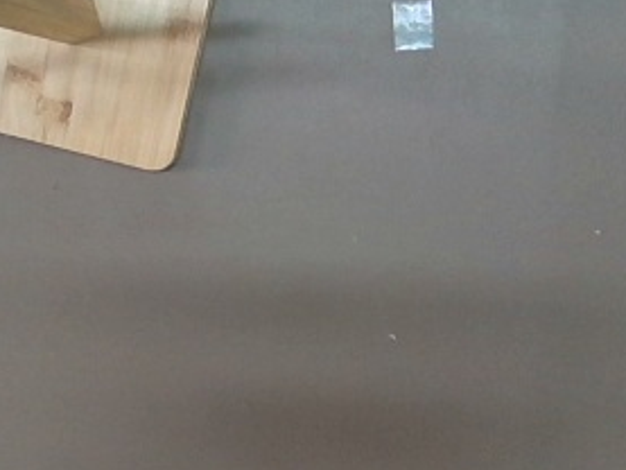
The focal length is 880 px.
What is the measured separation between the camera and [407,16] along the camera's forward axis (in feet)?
1.779

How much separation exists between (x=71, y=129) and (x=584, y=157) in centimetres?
32.3

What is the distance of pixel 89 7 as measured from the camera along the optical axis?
530 millimetres

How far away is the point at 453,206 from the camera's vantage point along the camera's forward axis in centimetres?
55.5

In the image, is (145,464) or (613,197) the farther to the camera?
(145,464)

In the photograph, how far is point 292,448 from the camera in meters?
0.580

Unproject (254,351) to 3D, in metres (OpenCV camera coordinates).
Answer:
(-0.038, 0.076, 0.574)

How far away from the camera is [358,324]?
56.7cm

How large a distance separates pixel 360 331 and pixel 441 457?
0.101 metres

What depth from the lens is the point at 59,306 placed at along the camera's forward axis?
22.78 inches

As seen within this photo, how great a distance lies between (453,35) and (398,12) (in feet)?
0.119

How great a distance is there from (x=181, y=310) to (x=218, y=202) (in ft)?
0.247

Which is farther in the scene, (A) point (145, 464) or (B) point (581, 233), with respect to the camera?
(A) point (145, 464)

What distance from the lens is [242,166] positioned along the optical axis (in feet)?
1.837

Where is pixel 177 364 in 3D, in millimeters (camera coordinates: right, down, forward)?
(-89, 86, 578)

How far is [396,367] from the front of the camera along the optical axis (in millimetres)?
569

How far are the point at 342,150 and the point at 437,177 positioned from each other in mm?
62

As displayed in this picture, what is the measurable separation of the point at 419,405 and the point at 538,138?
18.8 cm

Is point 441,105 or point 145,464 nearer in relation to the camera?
point 441,105

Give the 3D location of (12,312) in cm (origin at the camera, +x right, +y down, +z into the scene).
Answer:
(-19.9, 5.2, 58.1)

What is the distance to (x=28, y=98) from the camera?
1.819ft
